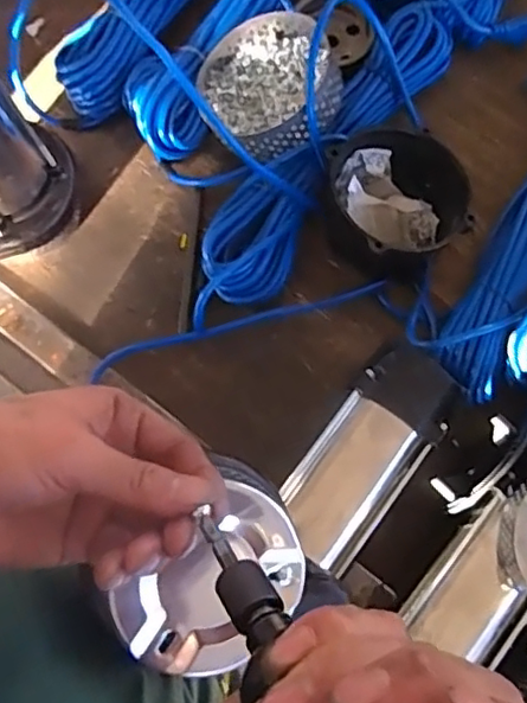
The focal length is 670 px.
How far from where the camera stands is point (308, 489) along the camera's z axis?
524mm

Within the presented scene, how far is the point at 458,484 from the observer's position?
53.1 centimetres

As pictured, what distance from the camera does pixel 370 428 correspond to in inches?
21.27

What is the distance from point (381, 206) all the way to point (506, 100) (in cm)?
20.9

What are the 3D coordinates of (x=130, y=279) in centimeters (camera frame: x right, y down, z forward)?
(-12.7, -6.8, 68.3)

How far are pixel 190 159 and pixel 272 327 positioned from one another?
0.199 m

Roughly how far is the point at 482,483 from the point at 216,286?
0.282m

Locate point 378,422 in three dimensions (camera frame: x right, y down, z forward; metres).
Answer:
(0.097, 0.060, 0.544)

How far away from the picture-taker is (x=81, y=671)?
1.117ft

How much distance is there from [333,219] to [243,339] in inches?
5.76

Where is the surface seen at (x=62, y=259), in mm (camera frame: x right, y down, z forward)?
(-196, -89, 700)

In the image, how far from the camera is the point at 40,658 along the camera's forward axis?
324 mm

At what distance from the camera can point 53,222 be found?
645mm

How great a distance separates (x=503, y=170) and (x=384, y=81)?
0.155m

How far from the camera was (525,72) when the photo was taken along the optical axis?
0.724 m

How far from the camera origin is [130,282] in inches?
26.80

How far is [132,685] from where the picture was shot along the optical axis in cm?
36.1

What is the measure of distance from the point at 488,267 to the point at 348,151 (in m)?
0.168
